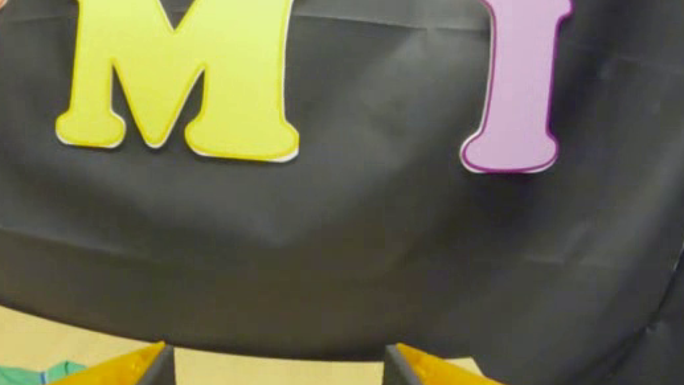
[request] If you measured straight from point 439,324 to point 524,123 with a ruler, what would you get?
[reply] 37.1 cm
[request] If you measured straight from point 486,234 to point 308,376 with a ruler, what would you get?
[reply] 35.4 cm
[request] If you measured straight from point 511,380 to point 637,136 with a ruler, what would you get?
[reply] 53.4 cm
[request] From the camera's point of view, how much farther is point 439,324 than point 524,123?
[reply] 8.7 cm
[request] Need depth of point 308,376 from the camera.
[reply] 59.2 cm
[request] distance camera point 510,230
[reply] 60.7 cm
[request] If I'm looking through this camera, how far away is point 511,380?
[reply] 69.1 cm
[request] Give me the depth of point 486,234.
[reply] 60.6 cm
